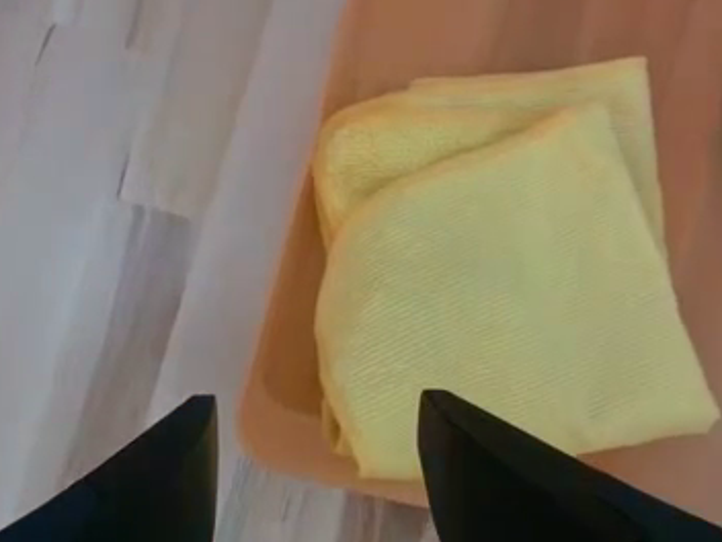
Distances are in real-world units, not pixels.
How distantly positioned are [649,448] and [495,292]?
0.120m

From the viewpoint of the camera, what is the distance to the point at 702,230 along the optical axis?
0.319m

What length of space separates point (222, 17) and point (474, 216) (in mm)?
134

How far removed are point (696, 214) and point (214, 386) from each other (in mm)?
224

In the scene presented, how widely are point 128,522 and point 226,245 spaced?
0.740 ft

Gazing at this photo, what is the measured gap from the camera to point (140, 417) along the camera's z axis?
0.272 meters

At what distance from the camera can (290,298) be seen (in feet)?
0.932

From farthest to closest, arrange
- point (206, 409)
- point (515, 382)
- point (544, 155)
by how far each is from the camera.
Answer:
point (544, 155)
point (515, 382)
point (206, 409)

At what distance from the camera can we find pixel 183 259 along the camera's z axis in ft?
0.906

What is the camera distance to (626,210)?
0.274m

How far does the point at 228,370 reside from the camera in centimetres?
27.9

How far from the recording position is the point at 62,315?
0.874 ft

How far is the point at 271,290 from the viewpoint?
28.3cm

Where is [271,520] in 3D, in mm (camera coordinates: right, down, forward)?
(-39, 109, 282)

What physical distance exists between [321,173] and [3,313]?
146 millimetres

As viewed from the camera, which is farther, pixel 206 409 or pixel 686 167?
pixel 686 167

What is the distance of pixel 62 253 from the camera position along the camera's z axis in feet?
0.875

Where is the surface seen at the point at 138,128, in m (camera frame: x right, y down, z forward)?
(-0.094, -0.061, 0.273)

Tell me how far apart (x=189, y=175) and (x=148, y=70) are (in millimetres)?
47

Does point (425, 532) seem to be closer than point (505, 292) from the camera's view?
No

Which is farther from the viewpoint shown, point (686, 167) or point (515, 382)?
point (686, 167)

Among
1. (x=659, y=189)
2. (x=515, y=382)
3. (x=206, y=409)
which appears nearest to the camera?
(x=206, y=409)

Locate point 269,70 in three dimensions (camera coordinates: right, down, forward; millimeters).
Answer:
(-40, -85, 284)
